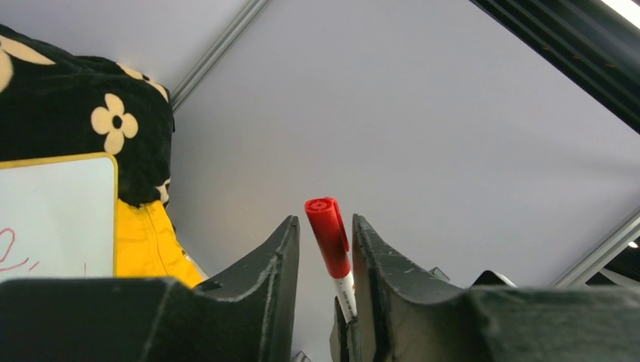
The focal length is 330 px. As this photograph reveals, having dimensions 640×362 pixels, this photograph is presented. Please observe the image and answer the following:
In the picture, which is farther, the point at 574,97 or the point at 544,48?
the point at 544,48

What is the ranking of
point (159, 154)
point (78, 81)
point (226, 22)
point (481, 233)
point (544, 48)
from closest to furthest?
point (78, 81), point (159, 154), point (481, 233), point (226, 22), point (544, 48)

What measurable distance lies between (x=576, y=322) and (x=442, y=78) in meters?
0.833

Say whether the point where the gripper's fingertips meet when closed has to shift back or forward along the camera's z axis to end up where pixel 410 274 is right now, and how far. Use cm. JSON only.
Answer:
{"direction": "back", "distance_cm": 5.9}

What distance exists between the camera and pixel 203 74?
89.6 centimetres

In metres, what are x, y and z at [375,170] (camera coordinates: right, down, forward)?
(0.125, -0.026, 0.818)

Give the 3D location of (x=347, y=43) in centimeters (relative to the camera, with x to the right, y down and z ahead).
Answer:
(5.6, -35.1, 82.8)

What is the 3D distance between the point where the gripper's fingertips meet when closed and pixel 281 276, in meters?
0.063

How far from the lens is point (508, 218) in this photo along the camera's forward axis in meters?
0.758

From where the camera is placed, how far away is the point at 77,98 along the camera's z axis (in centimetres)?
49.8

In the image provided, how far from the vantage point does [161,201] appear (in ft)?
2.480

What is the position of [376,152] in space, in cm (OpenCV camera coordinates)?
(12.7, -7.1, 81.7)

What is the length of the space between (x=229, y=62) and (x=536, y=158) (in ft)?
2.668

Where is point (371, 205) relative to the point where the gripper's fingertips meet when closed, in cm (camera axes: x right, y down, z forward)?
(11.6, 4.2, 67.1)

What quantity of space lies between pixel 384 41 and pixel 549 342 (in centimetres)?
86.7

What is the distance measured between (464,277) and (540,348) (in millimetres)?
841

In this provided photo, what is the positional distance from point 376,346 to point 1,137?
0.525 meters

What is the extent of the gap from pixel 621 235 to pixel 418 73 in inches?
22.62

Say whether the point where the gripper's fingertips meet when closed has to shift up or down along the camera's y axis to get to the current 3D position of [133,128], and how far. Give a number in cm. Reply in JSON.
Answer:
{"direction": "up", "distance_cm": 11.9}

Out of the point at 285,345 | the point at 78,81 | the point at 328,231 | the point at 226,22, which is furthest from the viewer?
the point at 226,22

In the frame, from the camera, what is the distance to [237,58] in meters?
0.887

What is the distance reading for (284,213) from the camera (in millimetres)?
865

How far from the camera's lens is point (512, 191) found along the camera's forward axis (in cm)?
75.4

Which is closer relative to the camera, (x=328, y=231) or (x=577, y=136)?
(x=328, y=231)

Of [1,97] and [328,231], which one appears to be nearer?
[328,231]

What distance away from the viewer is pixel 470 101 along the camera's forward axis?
2.520 ft

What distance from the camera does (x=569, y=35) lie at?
222.3cm
